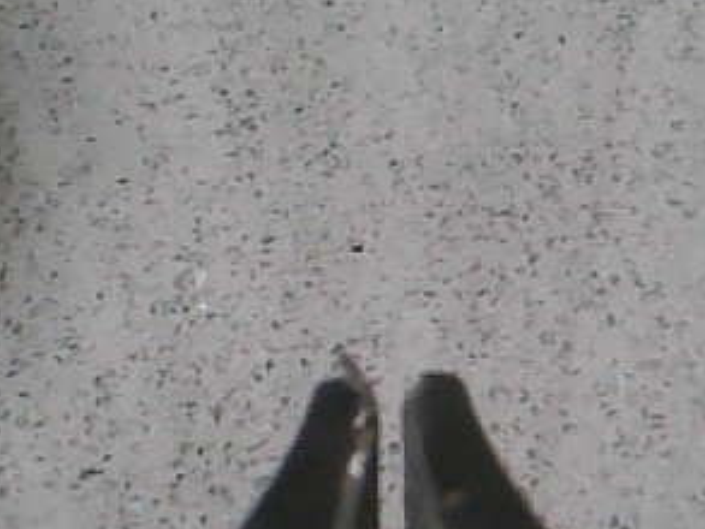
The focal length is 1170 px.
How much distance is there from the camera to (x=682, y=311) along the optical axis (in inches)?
10.07

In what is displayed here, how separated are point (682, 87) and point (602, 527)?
0.395 ft

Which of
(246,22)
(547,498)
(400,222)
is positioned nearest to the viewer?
(547,498)

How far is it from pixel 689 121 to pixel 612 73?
2.4 centimetres

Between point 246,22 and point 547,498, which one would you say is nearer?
point 547,498

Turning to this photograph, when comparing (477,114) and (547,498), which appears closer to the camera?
(547,498)

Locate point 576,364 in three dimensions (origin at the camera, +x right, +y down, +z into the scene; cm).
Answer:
(4.7, 2.1, 24.9)

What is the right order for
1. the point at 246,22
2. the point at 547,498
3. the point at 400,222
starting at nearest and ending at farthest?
the point at 547,498 < the point at 400,222 < the point at 246,22

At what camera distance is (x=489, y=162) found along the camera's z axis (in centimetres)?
28.2

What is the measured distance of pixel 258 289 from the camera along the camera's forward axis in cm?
26.3

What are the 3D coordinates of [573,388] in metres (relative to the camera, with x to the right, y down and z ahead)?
(0.046, 0.025, 0.246)

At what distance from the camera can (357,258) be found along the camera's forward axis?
26.7 cm

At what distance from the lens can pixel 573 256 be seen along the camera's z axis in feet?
0.87

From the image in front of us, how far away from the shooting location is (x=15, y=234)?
27.4 centimetres

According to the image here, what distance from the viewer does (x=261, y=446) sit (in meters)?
0.24

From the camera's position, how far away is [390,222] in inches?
10.73

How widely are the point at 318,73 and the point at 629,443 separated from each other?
0.12 metres

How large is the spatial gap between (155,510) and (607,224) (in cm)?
11.7

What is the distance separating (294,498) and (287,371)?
159mm

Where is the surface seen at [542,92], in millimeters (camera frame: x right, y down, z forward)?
(48, -44, 295)

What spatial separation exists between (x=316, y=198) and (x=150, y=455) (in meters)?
0.07

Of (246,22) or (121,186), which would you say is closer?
(121,186)

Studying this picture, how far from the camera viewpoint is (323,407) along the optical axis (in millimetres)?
106
